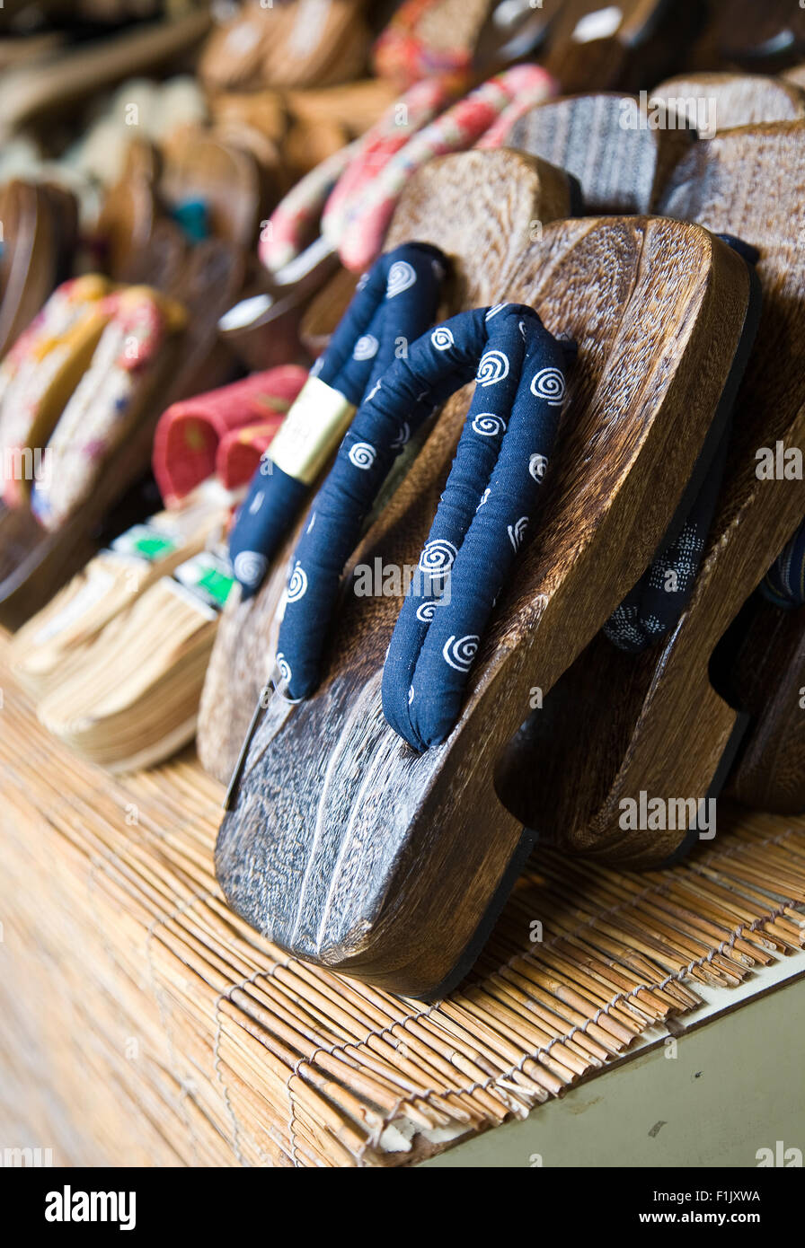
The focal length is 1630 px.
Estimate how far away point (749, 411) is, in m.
0.420
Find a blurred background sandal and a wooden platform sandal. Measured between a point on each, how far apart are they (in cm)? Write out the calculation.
Blurred background sandal: at (112, 588), depth ≈ 62.3 cm
Wooden platform sandal: at (597, 530), depth ≈ 38.1 cm
Difference across the image ≈ 15.6 cm
Depth difference = 62.3 − 38.1 = 24.2 cm
Straight-line distance = √(difference across the image² + depth difference²) = √(15.6² + 24.2²) = 28.8 cm
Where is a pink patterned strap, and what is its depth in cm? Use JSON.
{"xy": [435, 145], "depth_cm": 65.5}
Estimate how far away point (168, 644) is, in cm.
56.0
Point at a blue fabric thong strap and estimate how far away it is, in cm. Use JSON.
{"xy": [457, 521], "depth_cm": 40.0}
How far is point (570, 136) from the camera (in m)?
0.524
